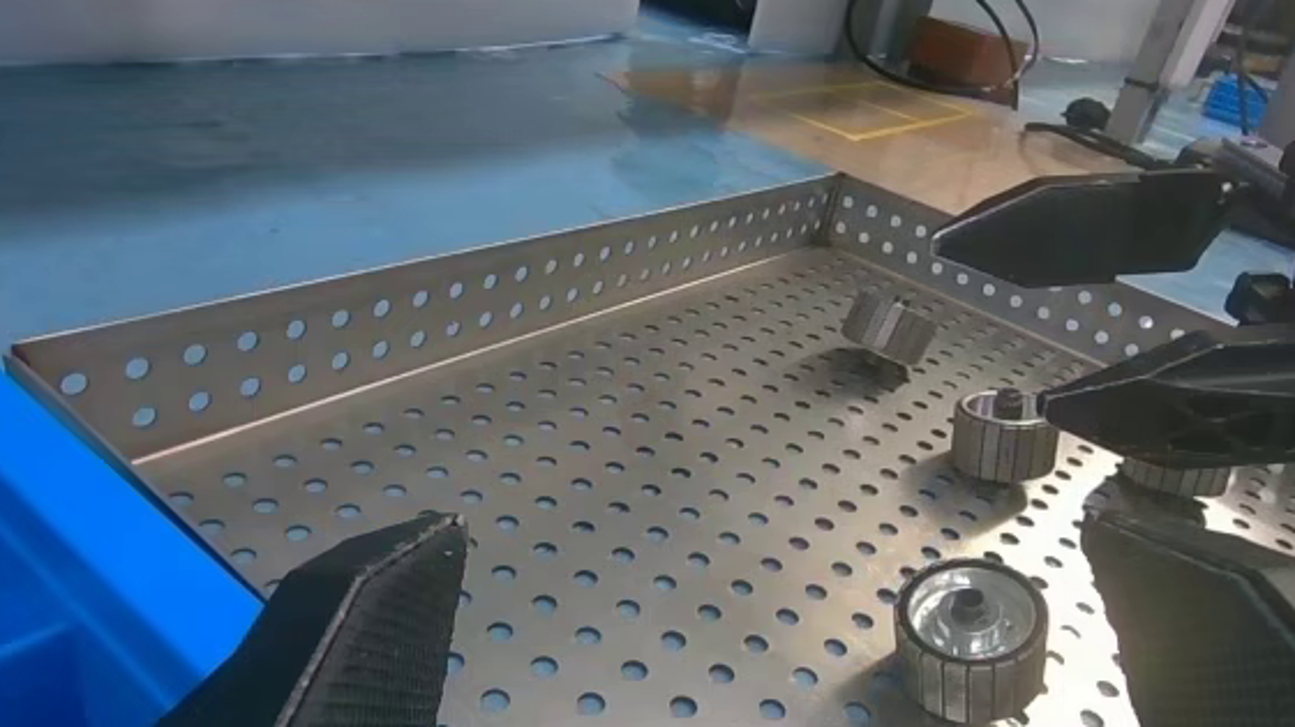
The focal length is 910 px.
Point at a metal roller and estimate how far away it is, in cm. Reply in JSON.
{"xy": [1002, 435], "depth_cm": 29.5}
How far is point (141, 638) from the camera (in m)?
0.126
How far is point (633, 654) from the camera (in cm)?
21.3
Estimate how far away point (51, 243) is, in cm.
32.7
